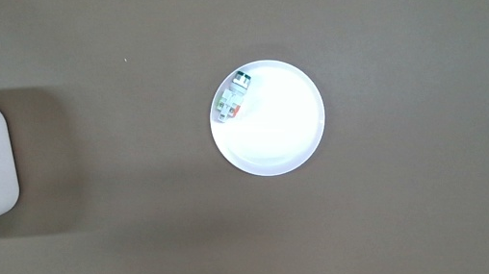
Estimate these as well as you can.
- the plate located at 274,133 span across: 19 cm
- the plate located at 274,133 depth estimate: 62 cm
